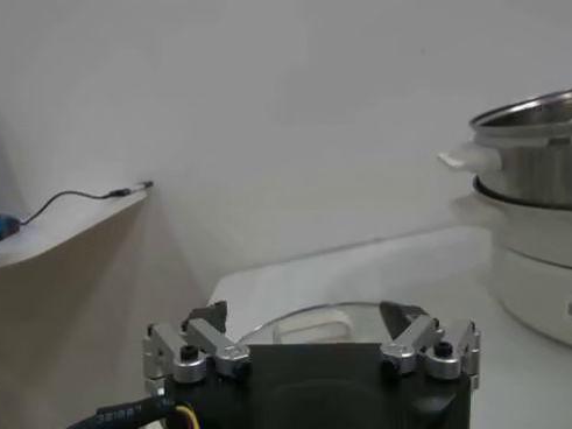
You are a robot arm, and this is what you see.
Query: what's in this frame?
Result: A robot gripper faces a white surface with a clear lid lying on it and a stacked steamer pot on the right, against a plain pale wall.
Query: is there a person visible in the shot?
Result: No, nobody's in view.
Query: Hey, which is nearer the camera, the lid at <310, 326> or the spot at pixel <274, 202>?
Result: The lid at <310, 326>.
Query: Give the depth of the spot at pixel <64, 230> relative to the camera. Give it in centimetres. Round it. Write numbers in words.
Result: Fifty-two centimetres.
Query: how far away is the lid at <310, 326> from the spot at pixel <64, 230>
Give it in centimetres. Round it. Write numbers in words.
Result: Thirty-six centimetres.
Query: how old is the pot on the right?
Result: Can't tell from a photo.
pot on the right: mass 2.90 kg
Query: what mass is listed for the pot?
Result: 2.90 kg
